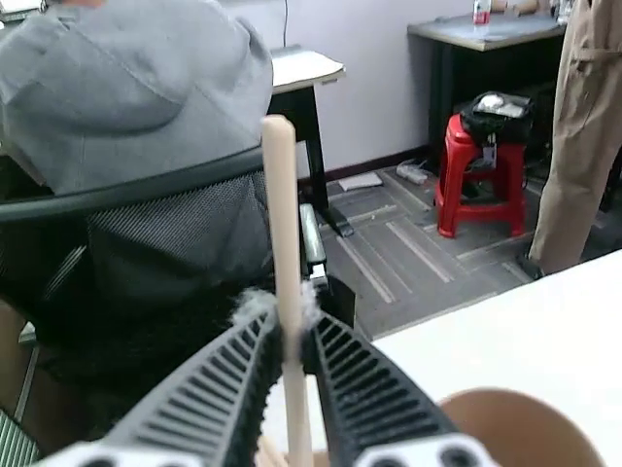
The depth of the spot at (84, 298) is 28.0 in.
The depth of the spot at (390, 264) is 65.1 in.
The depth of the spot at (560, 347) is 17.6 in.
